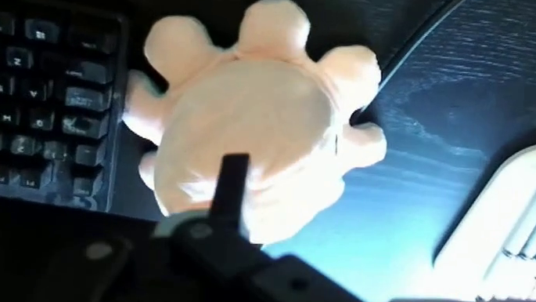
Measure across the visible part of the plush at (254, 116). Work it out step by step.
Real span ≈ 12.9 cm
Opposite edges: (239, 29), (277, 240)
Span in pixels = √((277 − 239)² + (240 − 29)²) = 214 px
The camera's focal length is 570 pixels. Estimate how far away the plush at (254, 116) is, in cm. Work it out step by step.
Depth = focal length × real span ÷ span in pixels = 570 × 12.9 ÷ 214 = 34.4 cm
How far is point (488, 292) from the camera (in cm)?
48.4
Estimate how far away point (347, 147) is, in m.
0.382
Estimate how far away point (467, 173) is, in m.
0.447
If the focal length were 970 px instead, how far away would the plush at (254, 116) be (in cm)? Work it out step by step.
Depth = focal length × real span ÷ span in pixels = 970 × 12.9 ÷ 214 = 58.5 cm
